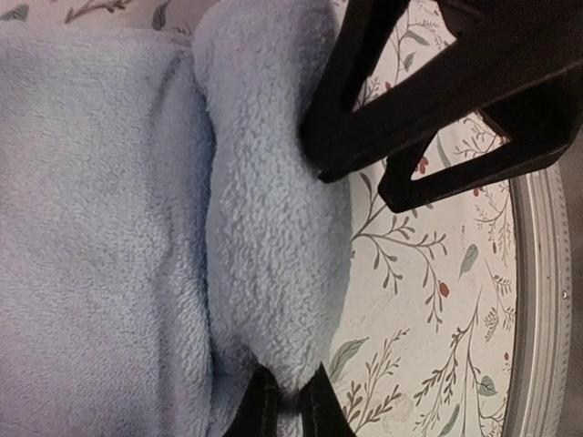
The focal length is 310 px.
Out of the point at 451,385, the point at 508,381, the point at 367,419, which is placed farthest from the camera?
the point at 508,381

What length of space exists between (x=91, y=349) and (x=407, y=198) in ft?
0.42

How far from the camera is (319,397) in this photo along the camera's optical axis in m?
0.07

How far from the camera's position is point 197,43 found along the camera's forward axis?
9.7 cm

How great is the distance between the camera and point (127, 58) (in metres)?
0.11

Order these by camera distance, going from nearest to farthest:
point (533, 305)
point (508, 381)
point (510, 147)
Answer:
point (510, 147) < point (508, 381) < point (533, 305)

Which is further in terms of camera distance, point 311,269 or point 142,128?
point 142,128

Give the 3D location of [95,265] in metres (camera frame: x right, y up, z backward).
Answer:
(-0.064, -0.017, -0.088)

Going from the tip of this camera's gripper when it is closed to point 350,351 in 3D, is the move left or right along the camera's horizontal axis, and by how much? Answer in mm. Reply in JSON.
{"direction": "right", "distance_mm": 28}

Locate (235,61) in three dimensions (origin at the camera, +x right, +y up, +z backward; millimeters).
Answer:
(-15, 44, -81)

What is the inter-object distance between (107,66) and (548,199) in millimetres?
398

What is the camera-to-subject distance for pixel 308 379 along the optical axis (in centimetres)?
7.6

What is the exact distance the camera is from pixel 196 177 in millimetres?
109

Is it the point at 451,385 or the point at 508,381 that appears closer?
the point at 451,385

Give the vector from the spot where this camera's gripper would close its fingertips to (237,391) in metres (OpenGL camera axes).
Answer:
(-0.017, -0.007, 0.004)

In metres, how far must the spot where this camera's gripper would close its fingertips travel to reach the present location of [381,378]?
0.07

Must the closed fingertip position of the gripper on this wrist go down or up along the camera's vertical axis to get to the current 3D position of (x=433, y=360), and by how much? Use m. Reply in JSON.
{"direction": "down", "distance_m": 0.031}

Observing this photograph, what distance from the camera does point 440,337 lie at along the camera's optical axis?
0.15 metres

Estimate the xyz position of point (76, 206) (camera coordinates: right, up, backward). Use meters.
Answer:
(-0.074, 0.003, -0.091)

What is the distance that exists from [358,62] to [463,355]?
181 millimetres

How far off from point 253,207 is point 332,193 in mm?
21

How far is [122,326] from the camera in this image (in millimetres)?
88

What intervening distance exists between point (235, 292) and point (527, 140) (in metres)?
0.12

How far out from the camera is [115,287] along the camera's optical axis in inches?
3.53

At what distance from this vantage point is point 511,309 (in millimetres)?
192

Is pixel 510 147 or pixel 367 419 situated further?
pixel 367 419

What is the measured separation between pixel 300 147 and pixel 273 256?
1.14 inches
